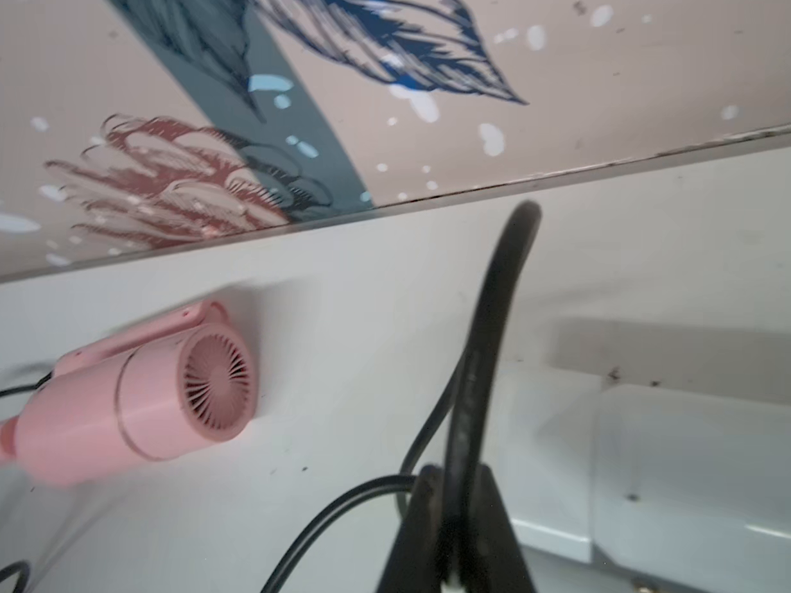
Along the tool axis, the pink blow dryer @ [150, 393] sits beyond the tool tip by 11 centimetres.
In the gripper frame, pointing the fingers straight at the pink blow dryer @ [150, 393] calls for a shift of 17 centimetres left and 9 centimetres down.
